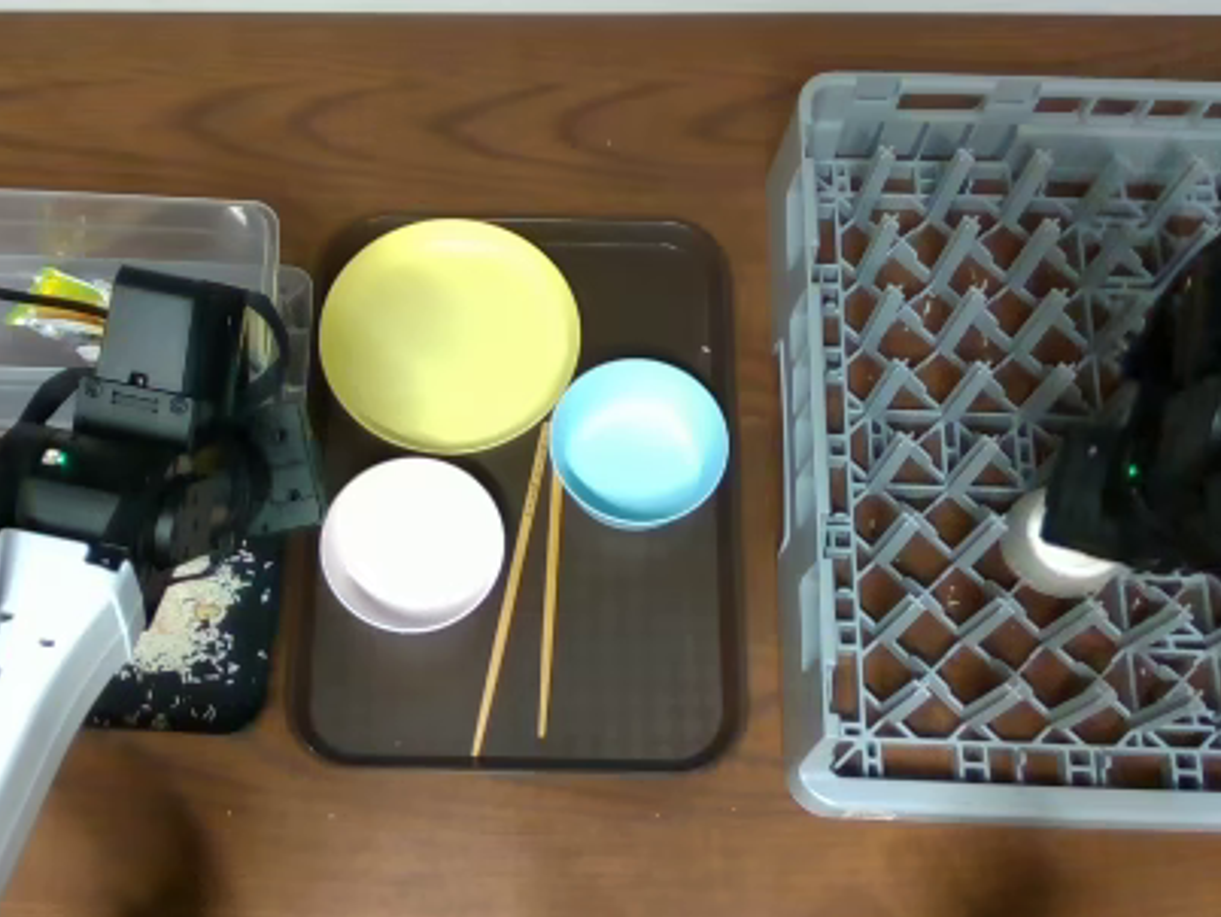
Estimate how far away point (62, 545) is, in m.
0.517
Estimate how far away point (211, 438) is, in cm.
65.6
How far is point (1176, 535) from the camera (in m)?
0.676
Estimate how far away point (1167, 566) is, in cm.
72.2
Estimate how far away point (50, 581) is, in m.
0.506
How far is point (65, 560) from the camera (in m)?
0.512
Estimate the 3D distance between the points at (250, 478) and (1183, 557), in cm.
48.0
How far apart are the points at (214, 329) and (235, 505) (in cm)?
9.7
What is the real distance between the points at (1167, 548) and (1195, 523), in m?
0.062
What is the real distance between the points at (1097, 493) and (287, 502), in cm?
42.3
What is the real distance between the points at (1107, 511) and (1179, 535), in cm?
4.9
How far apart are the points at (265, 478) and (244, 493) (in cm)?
2.8
